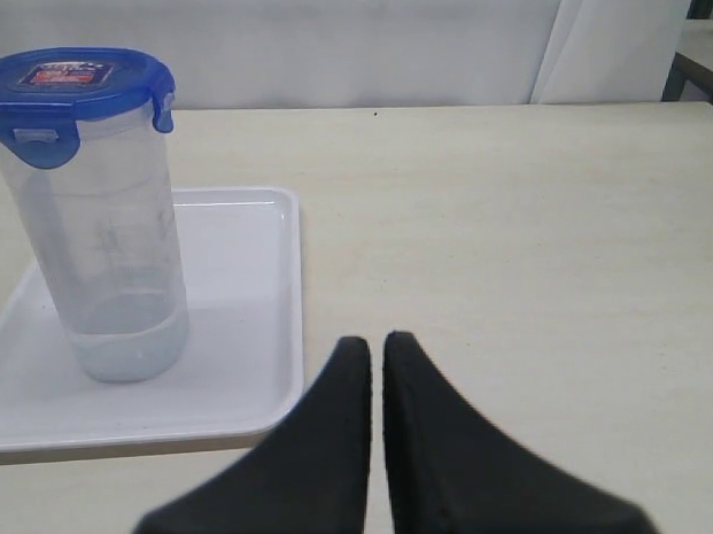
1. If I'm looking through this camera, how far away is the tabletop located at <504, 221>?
Approximately 51.8 cm.
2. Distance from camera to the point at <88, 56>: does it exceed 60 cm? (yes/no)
No.
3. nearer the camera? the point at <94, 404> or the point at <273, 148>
That's the point at <94, 404>.
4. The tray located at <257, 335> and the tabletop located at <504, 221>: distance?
That's roughly 25.7 cm.
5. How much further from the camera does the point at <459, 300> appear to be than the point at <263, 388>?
Roughly 7.4 cm farther from the camera.
